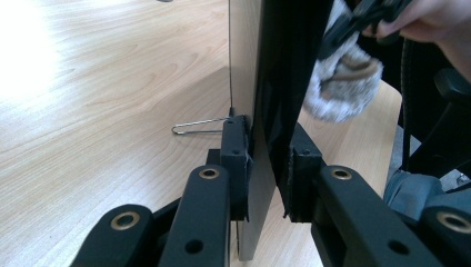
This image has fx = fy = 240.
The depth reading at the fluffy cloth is 0.209 metres.
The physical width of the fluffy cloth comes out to 0.071 metres.
